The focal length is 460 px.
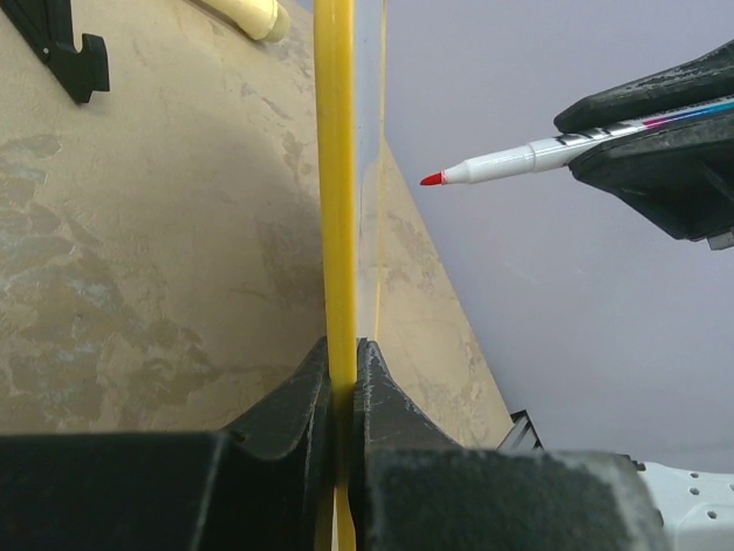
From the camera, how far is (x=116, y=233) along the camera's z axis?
268 mm

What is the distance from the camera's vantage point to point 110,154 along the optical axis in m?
0.29

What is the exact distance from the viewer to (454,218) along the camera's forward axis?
73.3cm

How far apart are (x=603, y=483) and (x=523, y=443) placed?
2.221 ft

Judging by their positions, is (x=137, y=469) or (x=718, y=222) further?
(x=718, y=222)

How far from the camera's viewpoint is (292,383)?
0.11 m

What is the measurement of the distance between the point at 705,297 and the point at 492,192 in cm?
31.4

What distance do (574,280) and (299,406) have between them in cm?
63.3

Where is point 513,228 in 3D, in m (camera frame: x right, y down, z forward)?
(0.221, -0.072, 0.687)

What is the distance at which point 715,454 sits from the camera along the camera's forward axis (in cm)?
57.2

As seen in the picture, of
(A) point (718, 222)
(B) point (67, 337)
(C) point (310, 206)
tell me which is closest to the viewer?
(A) point (718, 222)

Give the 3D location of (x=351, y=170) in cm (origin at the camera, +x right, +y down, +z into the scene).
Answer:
(-0.3, -1.9, 8.5)

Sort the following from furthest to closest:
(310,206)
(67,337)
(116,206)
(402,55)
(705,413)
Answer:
(402,55) > (705,413) > (310,206) > (116,206) > (67,337)

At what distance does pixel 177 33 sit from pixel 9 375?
33.3 cm

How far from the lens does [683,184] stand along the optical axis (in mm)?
154

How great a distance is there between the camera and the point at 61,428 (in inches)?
7.94

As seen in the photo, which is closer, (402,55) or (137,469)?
(137,469)

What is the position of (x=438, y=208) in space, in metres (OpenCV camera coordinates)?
(0.117, -0.110, 0.746)

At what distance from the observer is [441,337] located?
0.59m

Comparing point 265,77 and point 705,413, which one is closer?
point 265,77

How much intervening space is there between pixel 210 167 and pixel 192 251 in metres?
0.09

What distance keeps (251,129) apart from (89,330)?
265mm

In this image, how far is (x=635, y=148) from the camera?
13.3 centimetres
